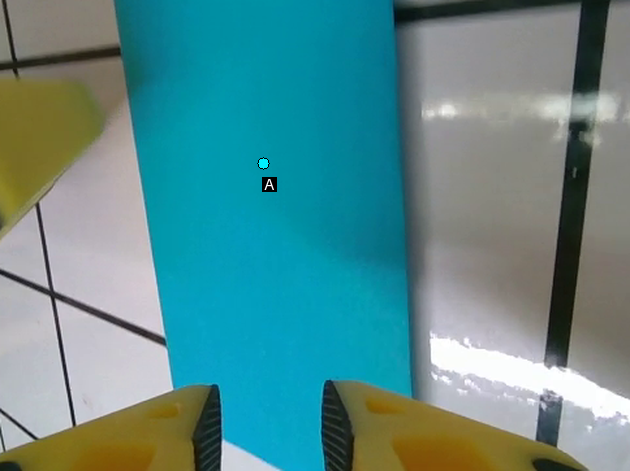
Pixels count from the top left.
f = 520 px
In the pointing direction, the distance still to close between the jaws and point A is 2.4 inches.
